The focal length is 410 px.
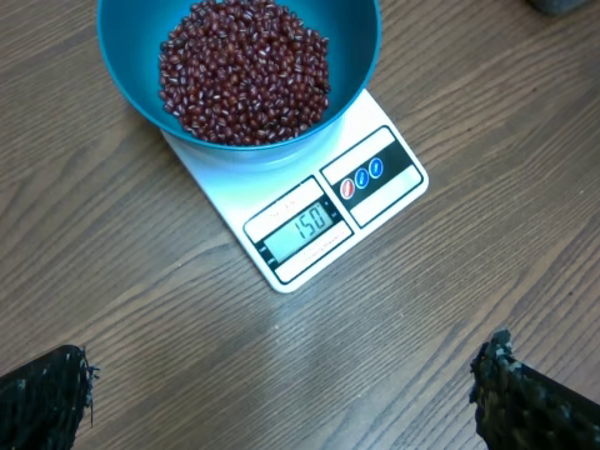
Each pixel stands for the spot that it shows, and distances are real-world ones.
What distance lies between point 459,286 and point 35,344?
32.3 cm

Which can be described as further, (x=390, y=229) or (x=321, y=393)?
(x=390, y=229)

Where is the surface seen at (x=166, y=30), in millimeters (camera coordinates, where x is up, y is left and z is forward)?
(140, 96, 288)

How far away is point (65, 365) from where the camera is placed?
85mm

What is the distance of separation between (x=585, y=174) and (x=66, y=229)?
43.3 centimetres

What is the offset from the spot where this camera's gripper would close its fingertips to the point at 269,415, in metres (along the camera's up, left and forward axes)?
(-0.105, 0.018, 0.199)

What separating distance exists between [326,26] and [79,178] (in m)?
0.22

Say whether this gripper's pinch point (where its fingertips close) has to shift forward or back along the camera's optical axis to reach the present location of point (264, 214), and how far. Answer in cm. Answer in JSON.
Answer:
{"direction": "forward", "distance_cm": 20.4}

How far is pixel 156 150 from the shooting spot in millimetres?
321

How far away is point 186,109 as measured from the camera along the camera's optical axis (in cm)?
27.7

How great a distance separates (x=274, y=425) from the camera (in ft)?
0.96

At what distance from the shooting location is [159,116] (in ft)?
0.84

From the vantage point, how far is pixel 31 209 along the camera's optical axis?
0.989 ft

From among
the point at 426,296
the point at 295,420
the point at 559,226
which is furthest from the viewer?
the point at 559,226

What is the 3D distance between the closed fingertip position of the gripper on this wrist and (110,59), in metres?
0.21

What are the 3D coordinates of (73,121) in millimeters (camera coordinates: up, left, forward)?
(83, 182, 318)

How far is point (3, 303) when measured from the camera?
28.7 cm

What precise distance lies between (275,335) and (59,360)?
0.23 meters

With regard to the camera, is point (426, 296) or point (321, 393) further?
point (426, 296)

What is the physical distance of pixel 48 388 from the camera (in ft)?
0.26

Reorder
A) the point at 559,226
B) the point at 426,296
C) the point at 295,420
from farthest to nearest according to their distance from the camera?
the point at 559,226, the point at 426,296, the point at 295,420

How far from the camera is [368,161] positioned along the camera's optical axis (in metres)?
0.32

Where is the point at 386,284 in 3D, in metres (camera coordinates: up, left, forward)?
(-0.047, -0.068, 0.322)

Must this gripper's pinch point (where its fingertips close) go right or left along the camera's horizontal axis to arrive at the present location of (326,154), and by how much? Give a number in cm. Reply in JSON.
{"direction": "right", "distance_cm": 2.4}

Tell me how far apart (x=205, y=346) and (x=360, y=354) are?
11.7 centimetres

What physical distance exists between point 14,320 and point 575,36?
53.5 cm
